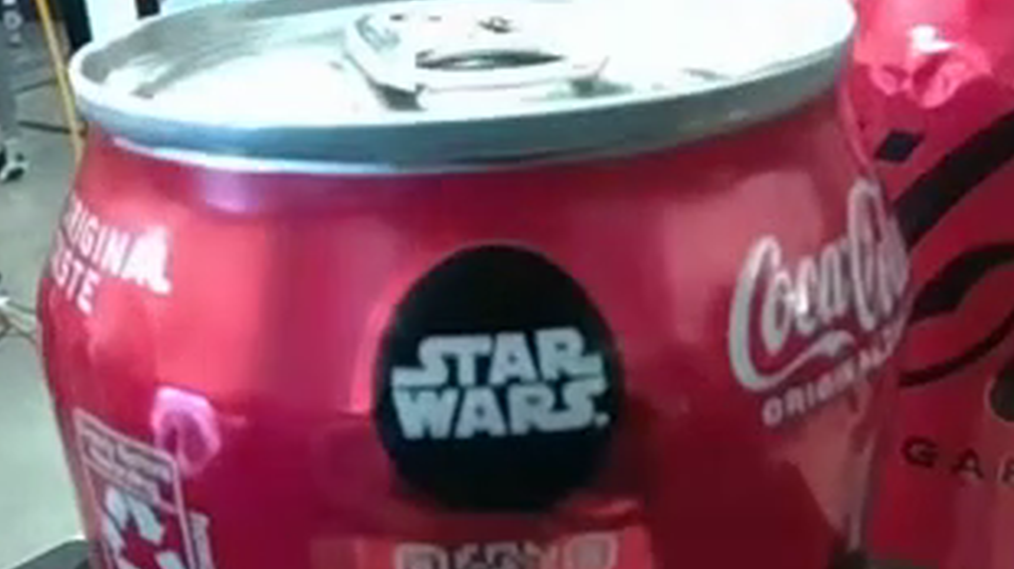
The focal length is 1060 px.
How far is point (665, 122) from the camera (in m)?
0.063
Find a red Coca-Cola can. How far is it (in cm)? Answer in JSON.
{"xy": [475, 286], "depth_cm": 6.4}
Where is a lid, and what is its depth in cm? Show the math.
Pixel: (475, 67)
Edges: (73, 83), (844, 51)
Apparent span = √((844 - 73)² + (83 - 51)²) = 772 px
Real span ≈ 5.3 cm
Distance from the camera = focal length × real span / apparent span = 1060 × 5.3 / 772 = 7.3 cm
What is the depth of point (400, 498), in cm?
6.7
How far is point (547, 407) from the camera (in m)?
0.065
